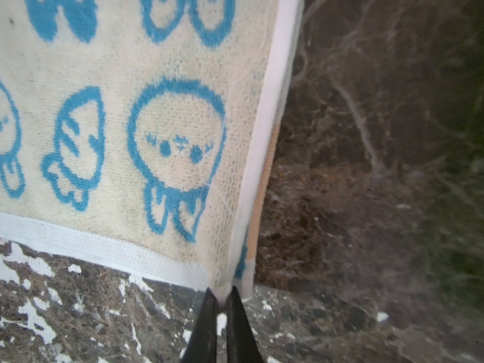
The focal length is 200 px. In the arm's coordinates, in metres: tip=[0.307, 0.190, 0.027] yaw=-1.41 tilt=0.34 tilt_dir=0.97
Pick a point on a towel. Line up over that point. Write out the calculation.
Towel: pixel (108, 110)
Where the gripper would land: (218, 298)
Gap right in the image ≈ -0.053 m
Gap up in the image ≈ 0.080 m
Image right, in the arm's axes = (cos(yaw), sin(yaw)) = (cos(-1.41), sin(-1.41)) = (0.160, -0.987)
Image up, in the arm's axes = (-sin(yaw), cos(yaw)) = (0.987, 0.160)
Move = gap right × image right + gap up × image up = -0.053 × (0.160, -0.987) + 0.080 × (0.987, 0.160) = (0.070, 0.065) m
New position = tip + move = (0.307, 0.190) + (0.070, 0.065) = (0.377, 0.255) m
Length of the move = √(0.070² + 0.065²) = 0.096 m
Lined up to begin with (within 0.02 m)? 0.096 ≥ 0.02, so no
